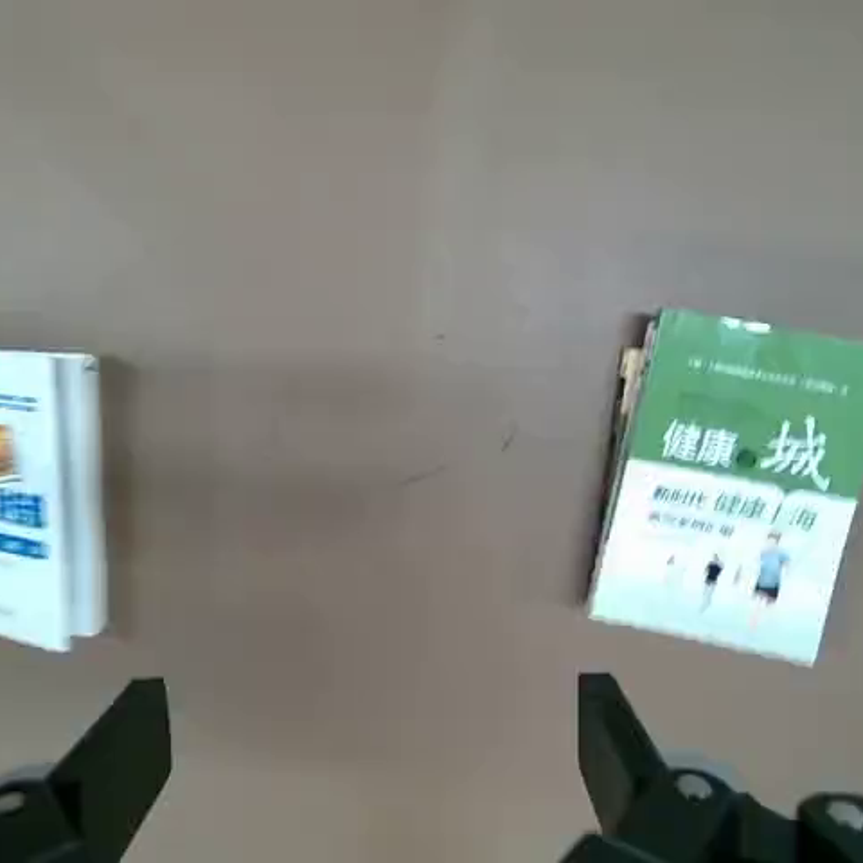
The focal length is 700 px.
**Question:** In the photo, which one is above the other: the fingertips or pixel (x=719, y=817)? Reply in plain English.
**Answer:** In the photo, the fingertips are above pixel (x=719, y=817).

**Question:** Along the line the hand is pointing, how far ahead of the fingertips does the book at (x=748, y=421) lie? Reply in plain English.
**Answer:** Only counting the approach direction, the book at (x=748, y=421) is forward of the fingertip plane by 36 centimetres.

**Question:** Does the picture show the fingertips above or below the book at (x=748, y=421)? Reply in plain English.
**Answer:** The fingertips appear below the book at (x=748, y=421) in the picture.

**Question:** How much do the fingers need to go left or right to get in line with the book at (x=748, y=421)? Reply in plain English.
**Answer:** To line the gripper up with the book at (x=748, y=421), it needs to move 25 centimetres right.

